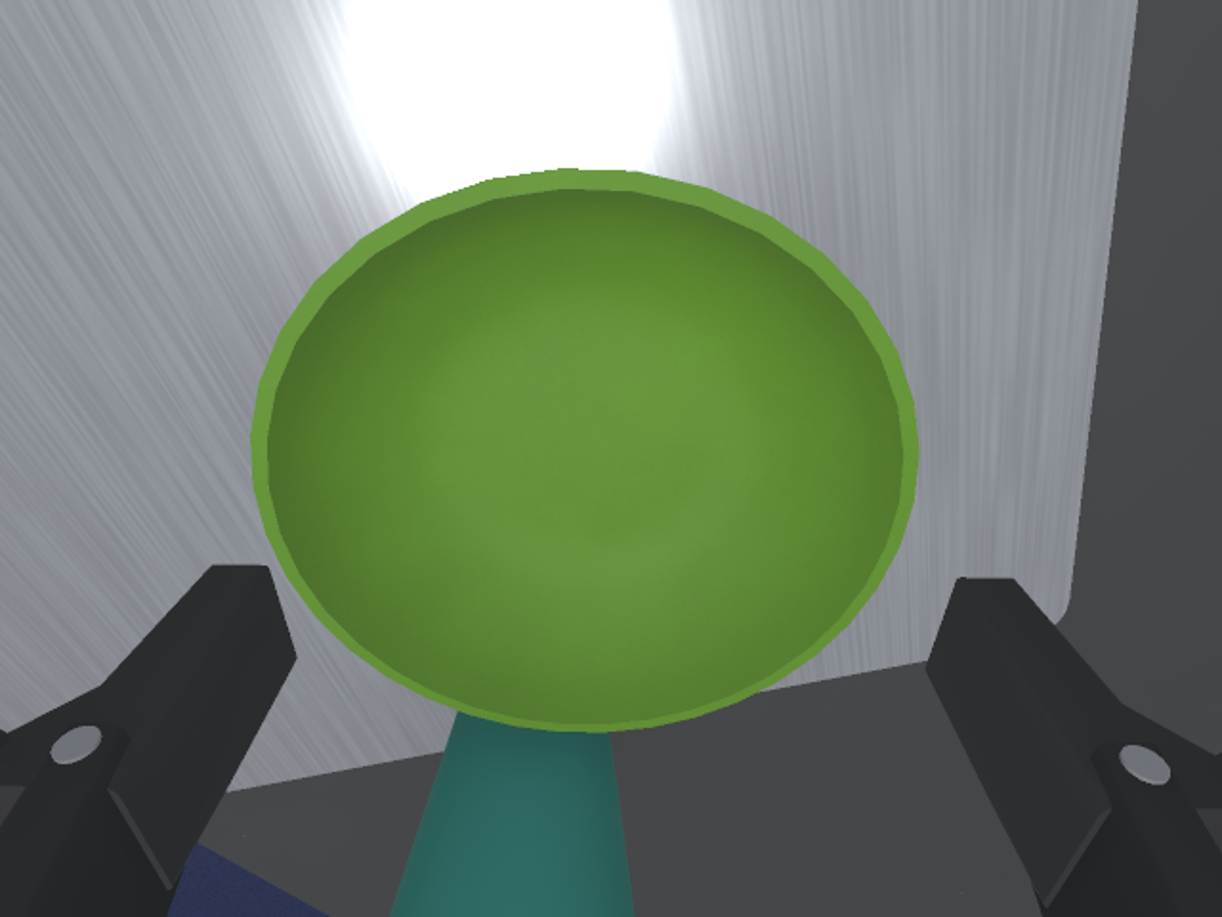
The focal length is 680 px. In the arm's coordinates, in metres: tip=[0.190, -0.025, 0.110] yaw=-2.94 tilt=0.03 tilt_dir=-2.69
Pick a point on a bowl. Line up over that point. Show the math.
Bowl: pixel (585, 449)
Going straight down, the gripper lands at: (606, 444)
Offset right in the image ≈ -0.005 m
Offset up in the image ≈ -0.002 m
Image right, in the arm's axes = (cos(yaw), sin(yaw)) = (cos(-2.94), sin(-2.94)) = (-0.980, -0.200)
Image up, in the arm's axes = (-sin(yaw), cos(yaw)) = (0.200, -0.980)
Move = offset right × image right + offset up × image up = -0.005 × (-0.980, -0.200) + (-0.002) × (0.200, -0.980) = (0.004, 0.003) m
New position = tip + move = (0.190, -0.025) + (0.004, 0.003) = (0.194, -0.022) m
Distance to move = √(0.004² + 0.003²) = 0.005 m
Lined up before moving (within 0.02 m)? 0.005 < 0.02, so yes
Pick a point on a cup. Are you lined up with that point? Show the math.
Cup: pixel (520, 828)
Going straight down, the gripper lands at: (606, 444)
Offset right in the image ≈ -0.020 m
Offset up in the image ≈ -0.072 m
Image right, in the arm's axes = (cos(yaw), sin(yaw)) = (cos(-2.94), sin(-2.94)) = (-0.980, -0.200)
Image up, in the arm's axes = (-sin(yaw), cos(yaw)) = (0.200, -0.980)
Move = offset right × image right + offset up × image up = -0.020 × (-0.980, -0.200) + (-0.072) × (0.200, -0.980) = (0.005, 0.075) m
New position = tip + move = (0.190, -0.025) + (0.005, 0.075) = (0.195, 0.050) m
Distance to move = √(0.005² + 0.075²) = 0.075 m
Lined up (within 0.02 m)? 0.075 ≥ 0.02, so no
